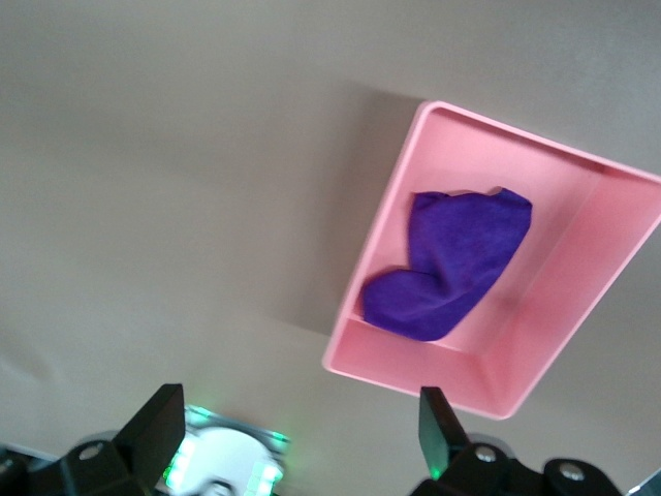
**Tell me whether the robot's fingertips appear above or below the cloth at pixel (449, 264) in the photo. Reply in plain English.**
The robot's fingertips appear below the cloth at pixel (449, 264) in the photo.

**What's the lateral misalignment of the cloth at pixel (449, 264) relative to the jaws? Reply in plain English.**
Roughly 5.9 inches to the right for the cloth at pixel (449, 264).

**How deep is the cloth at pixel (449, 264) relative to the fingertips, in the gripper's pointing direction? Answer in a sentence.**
I'd say 12.0 inches.

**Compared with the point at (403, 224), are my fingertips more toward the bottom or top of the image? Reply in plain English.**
The fingertips are nearer the bottom of the image than the point at (403, 224).

